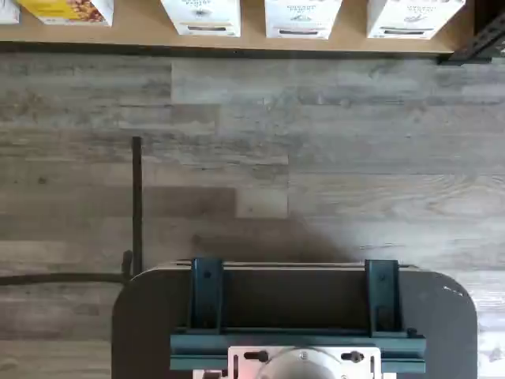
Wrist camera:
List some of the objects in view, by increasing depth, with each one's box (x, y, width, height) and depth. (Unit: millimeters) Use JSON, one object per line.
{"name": "white box", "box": [368, 0, 98, 39], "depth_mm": 811}
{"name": "white box", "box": [265, 0, 77, 39], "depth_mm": 814}

